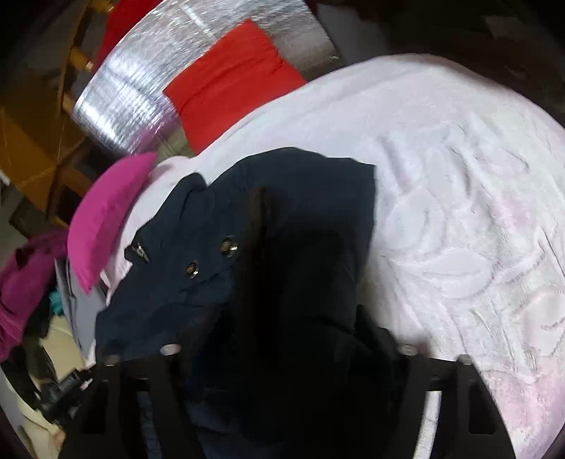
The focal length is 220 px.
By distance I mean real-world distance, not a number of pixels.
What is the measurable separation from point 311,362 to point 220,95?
65.6 cm

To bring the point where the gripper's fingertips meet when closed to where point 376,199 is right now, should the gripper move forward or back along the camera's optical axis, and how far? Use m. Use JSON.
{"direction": "forward", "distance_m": 0.023}

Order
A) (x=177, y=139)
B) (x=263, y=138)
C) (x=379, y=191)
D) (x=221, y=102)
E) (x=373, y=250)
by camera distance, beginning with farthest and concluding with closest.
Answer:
(x=177, y=139) → (x=221, y=102) → (x=263, y=138) → (x=379, y=191) → (x=373, y=250)

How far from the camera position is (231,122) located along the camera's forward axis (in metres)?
0.488

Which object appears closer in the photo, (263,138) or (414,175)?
(414,175)

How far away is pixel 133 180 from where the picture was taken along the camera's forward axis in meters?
0.388

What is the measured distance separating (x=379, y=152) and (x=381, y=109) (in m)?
0.089

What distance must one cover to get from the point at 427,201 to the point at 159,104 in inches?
36.14

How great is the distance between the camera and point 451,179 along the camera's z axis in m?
0.122

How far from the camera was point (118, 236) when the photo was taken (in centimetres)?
45.4

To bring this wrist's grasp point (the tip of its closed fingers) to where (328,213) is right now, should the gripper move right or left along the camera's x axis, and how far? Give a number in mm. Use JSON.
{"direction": "right", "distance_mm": 27}

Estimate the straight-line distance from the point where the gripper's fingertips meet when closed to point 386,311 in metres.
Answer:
0.059

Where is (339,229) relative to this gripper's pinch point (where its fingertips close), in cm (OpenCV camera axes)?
(3.2, -4.8, 0.5)

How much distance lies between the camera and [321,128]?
245mm

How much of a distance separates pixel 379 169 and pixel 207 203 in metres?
0.181

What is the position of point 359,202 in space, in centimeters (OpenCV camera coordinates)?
(5.1, -3.2, 14.4)

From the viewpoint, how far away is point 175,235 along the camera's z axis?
24.0 centimetres

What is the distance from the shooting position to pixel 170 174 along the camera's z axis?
466mm

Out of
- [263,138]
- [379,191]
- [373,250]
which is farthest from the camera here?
[263,138]

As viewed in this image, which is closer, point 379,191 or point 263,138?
point 379,191

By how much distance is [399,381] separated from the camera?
0.201ft

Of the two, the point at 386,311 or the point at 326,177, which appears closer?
the point at 386,311

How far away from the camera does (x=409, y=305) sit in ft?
0.344

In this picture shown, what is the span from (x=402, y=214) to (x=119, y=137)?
1047 mm

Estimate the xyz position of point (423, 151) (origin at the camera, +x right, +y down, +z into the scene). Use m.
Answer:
(0.118, -0.083, 0.146)

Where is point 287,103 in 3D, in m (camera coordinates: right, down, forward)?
(0.003, -0.288, 0.364)

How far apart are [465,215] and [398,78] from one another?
271 millimetres
